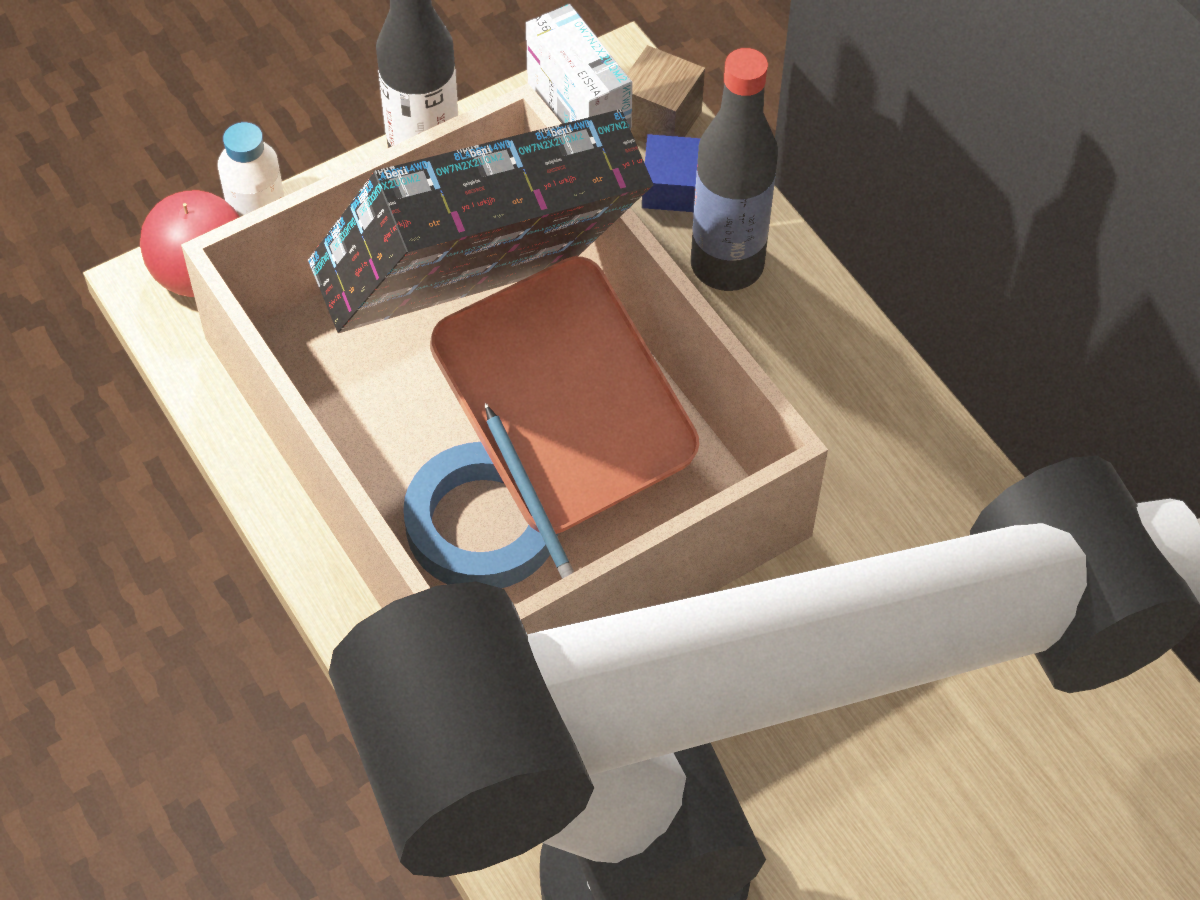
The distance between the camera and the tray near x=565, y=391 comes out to 1.56 m.
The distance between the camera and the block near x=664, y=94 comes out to 1.74 m.
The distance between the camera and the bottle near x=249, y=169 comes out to 1.66 m.
